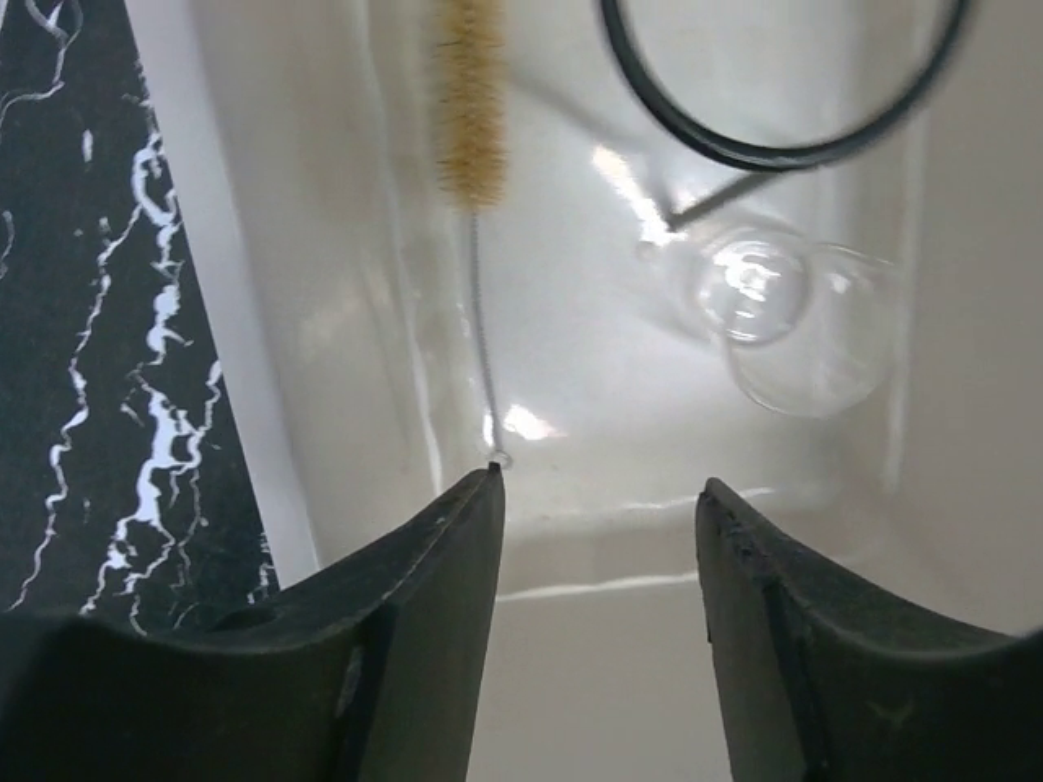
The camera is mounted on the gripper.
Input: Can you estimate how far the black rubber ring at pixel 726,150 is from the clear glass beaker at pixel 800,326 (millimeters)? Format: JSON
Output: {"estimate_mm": 157}
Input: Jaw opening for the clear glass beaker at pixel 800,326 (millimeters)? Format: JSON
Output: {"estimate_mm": 69}
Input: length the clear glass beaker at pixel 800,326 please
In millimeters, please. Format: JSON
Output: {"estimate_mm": 98}
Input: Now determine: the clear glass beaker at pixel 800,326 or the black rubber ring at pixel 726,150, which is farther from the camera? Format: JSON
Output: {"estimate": "clear glass beaker"}
